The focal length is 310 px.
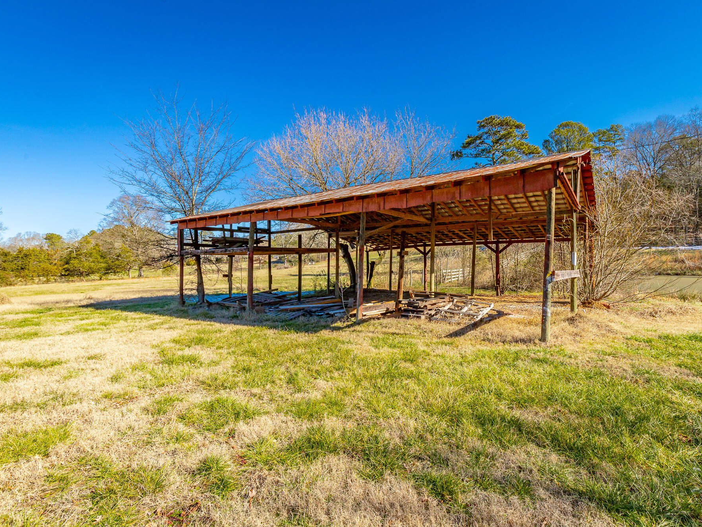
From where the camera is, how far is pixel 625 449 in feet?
8.73

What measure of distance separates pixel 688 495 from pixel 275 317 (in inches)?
359

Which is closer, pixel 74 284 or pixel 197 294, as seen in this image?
pixel 197 294

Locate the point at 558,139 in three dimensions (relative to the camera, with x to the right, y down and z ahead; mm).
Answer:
(19270, -11448, 27830)

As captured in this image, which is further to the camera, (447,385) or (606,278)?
(606,278)

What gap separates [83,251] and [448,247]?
38124 millimetres

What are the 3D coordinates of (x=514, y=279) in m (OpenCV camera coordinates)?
(9.32, 0.92, 17.12)

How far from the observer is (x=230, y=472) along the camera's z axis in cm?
265

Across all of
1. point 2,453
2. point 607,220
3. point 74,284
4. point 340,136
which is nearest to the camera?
point 2,453

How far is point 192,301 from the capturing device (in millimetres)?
14957

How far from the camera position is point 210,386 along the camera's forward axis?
450 cm

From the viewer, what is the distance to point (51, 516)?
7.42 ft

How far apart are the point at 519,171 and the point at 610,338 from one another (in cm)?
416

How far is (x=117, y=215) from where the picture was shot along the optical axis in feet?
102

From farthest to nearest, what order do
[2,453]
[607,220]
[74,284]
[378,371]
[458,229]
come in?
[74,284]
[458,229]
[607,220]
[378,371]
[2,453]

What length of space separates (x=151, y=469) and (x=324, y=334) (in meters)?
4.86

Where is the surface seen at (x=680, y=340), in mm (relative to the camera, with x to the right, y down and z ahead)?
(6785, 1584, 6049)

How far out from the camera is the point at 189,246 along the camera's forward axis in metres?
13.5

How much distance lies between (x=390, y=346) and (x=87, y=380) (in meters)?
4.96

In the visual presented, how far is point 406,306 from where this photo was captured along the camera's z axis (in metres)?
9.67

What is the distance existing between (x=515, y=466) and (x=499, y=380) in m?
1.88

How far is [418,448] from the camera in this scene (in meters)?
2.82

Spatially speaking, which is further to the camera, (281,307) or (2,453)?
(281,307)
